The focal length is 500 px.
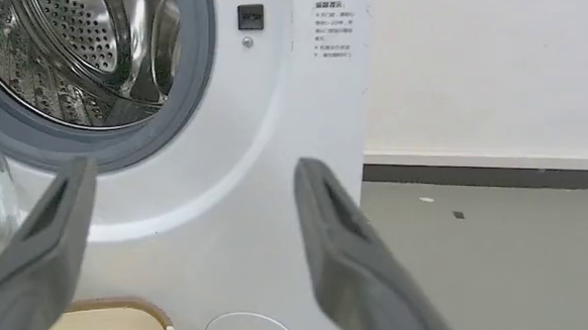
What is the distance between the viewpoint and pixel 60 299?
8.3 centimetres

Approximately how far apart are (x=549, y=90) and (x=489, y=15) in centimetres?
18.4

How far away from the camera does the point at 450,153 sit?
1.062 m

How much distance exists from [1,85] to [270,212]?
1.244 ft

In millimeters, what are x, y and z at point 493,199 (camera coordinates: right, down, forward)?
(383, 66, 1070)

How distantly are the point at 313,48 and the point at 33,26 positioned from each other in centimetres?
65.4

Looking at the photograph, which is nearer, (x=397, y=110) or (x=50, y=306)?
(x=50, y=306)

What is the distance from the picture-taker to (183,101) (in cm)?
47.9

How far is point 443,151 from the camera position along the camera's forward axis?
1.062m

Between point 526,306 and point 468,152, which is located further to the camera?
point 468,152

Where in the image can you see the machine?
[289,190]

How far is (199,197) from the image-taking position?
20.99 inches

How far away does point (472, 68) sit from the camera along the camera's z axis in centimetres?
97.4

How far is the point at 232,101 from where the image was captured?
47.9 cm

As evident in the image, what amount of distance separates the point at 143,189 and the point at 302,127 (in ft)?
0.645

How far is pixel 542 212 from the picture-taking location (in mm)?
1037

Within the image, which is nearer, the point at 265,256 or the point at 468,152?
the point at 265,256

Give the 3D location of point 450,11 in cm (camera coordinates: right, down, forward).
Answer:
(26.7, -26.9, 92.3)
